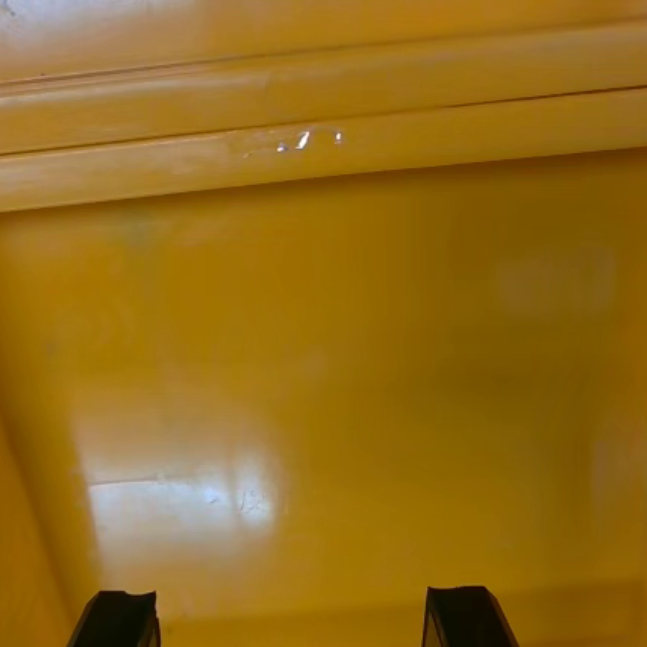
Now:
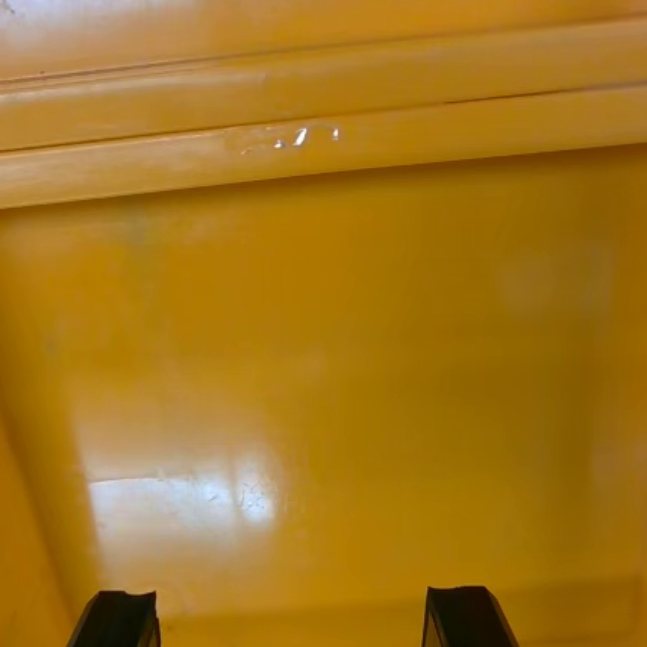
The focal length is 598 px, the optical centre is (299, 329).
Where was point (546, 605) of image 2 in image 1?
[546, 608]
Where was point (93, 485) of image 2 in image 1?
[92, 488]
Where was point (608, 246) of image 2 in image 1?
[610, 249]
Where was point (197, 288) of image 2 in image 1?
[198, 291]
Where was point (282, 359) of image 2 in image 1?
[283, 362]
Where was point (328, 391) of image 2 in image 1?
[328, 394]
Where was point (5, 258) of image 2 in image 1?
[5, 260]
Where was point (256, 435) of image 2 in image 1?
[257, 438]
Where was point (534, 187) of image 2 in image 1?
[535, 190]
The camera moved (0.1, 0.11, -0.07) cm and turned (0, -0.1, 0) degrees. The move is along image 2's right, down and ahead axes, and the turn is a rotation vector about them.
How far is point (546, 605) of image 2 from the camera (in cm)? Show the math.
In image 1: (546, 608)
Lens distortion: small
Corrected for the turn = (546, 608) rotated by (0, 0.1, 0) degrees = (547, 608)
Parallax in y = 608 − 605 = 3 px, too small to triangulate
Depth ≈ 31.4 cm
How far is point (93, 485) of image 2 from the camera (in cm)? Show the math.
In image 1: (92, 488)
Lens distortion: small
Corrected for the turn = (92, 488) rotated by (0, 0.1, 0) degrees = (93, 488)
Parallax in y = 488 − 485 = 3 px, too small to triangulate
Depth ≈ 28.1 cm
